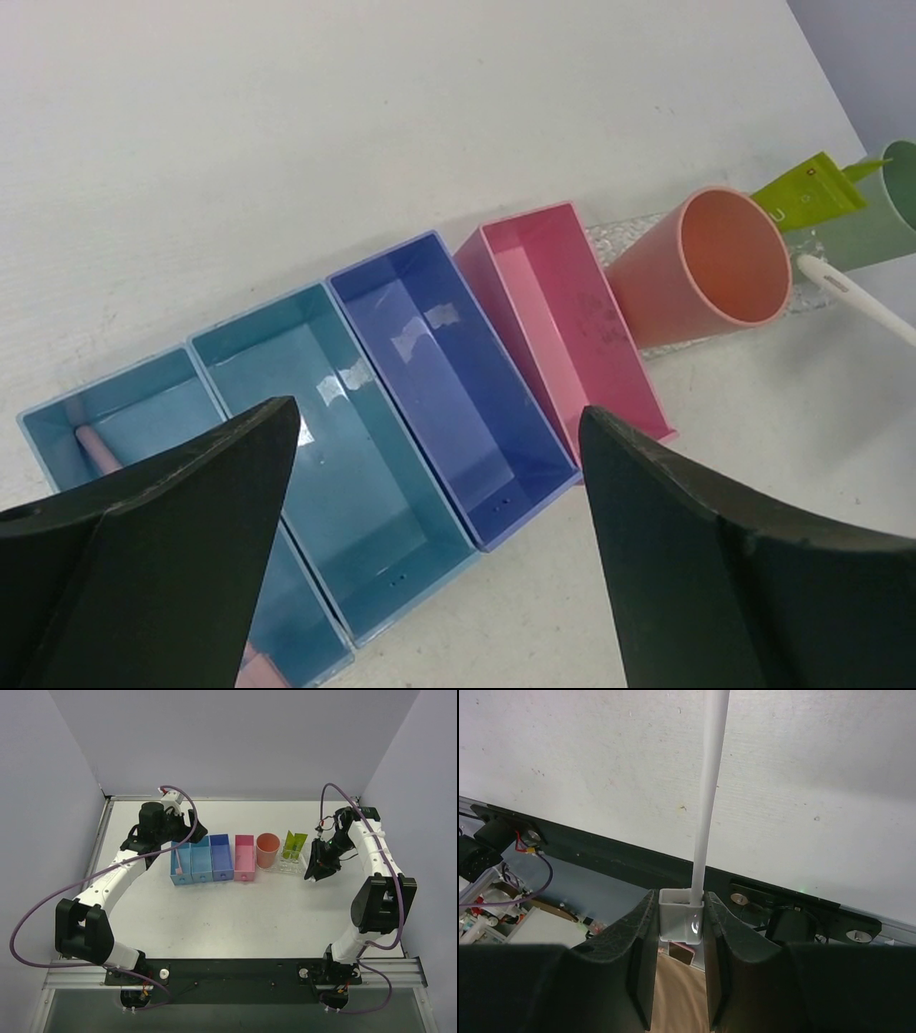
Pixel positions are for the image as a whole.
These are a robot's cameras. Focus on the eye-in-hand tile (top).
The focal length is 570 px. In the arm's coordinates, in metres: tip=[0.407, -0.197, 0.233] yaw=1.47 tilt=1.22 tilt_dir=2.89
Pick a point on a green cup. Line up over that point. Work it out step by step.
Green cup: pixel (894, 215)
Where the gripper would land: (323, 475)
Error right in the image: about 0.366 m
Error up in the image: about 0.183 m
Image right, in the arm's axes = (cos(yaw), sin(yaw)) = (cos(1.47), sin(1.47)) = (0.101, 0.995)
Image up, in the arm's axes = (-sin(yaw), cos(yaw)) = (-0.995, 0.101)
Move = error right * image right + error up * image up = 0.366 * (0.101, 0.995) + 0.183 * (-0.995, 0.101) = (-0.145, 0.383) m
Target = tip + move = (0.407, -0.197) + (-0.145, 0.383) = (0.262, 0.186) m
Distance to move = sqrt((-0.145)^2 + 0.383^2) = 0.410 m
Lined up before moving (within 0.02 m)? 0.410 >= 0.02, so no
